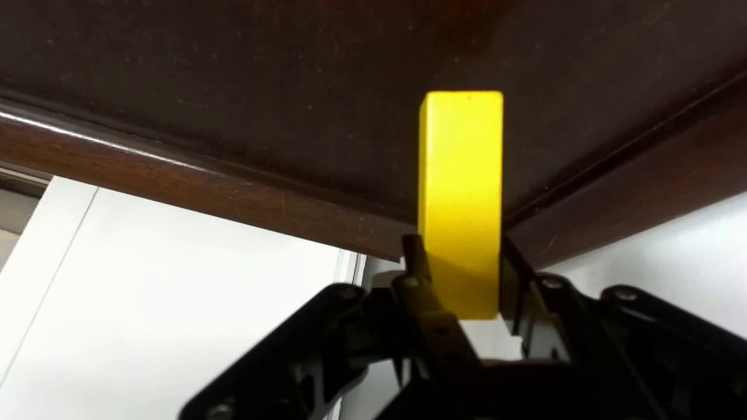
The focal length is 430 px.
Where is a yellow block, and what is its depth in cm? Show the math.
Pixel: (460, 114)
Endpoints: (418, 204), (500, 205)
Size in pixels = √((500 − 418)² + (205 − 204)²) = 82 px
True size ≈ 2.9 cm
Distance from the camera = focal length × true size / size in pixels = 430 × 2.9 / 82 = 15.2 cm
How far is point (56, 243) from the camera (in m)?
1.196
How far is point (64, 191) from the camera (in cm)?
125.2
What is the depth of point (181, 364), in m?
1.148
